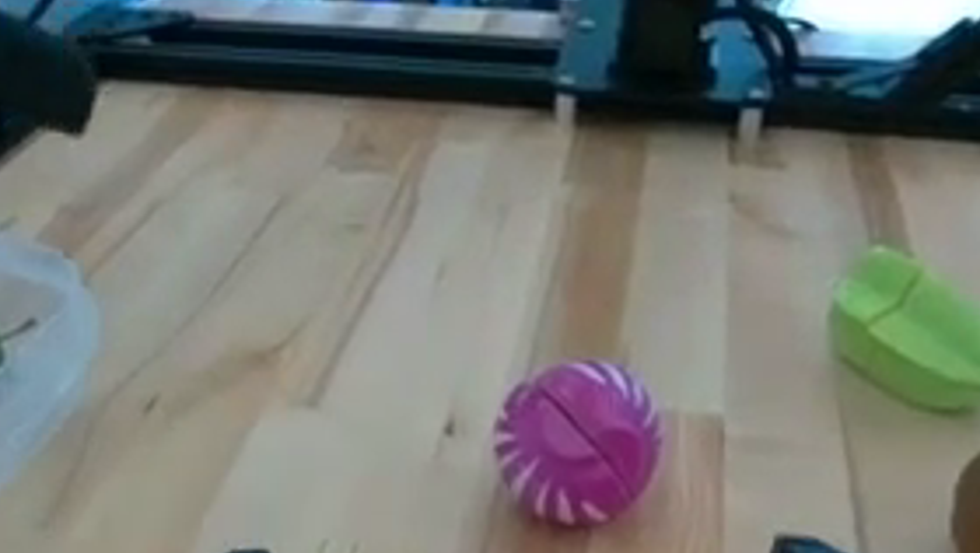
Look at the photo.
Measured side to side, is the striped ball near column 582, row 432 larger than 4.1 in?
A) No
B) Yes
A
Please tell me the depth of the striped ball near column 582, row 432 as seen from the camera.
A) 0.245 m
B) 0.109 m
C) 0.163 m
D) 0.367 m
D
